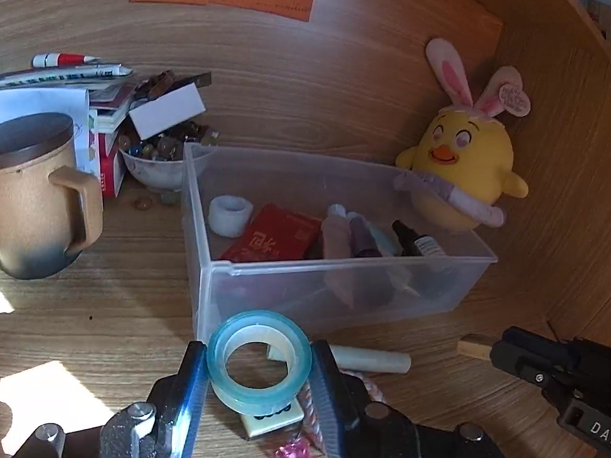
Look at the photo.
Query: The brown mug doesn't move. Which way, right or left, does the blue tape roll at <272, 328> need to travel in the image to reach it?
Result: left
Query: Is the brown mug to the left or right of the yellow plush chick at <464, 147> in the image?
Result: left
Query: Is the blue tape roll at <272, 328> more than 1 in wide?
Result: Yes
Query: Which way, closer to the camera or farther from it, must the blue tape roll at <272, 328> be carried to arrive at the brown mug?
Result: farther
